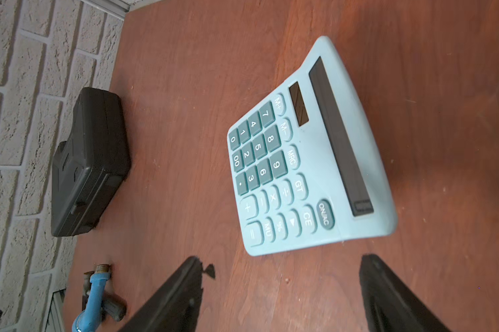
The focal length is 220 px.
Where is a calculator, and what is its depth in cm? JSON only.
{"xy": [312, 193], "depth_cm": 14.8}
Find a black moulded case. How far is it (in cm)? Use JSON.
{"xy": [91, 158], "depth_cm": 36.5}
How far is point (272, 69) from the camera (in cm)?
23.1
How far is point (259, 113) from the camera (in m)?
0.19
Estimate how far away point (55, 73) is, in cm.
52.1
